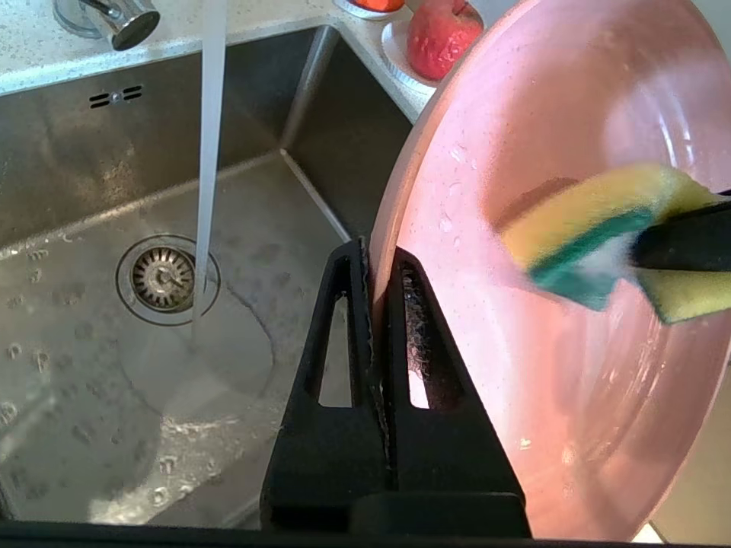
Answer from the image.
Q: the depth at the spot at pixel (x=215, y=370)?
A: The camera is 51.2 cm from the spot at pixel (x=215, y=370).
Q: whats closer to the camera the spot at pixel (x=618, y=404) or the sink located at (x=60, y=320)
A: Pretty sure it's the spot at pixel (x=618, y=404).
Q: Given the spot at pixel (x=52, y=166) and the spot at pixel (x=554, y=410), return the one closer to the camera.
A: That's the spot at pixel (x=554, y=410).
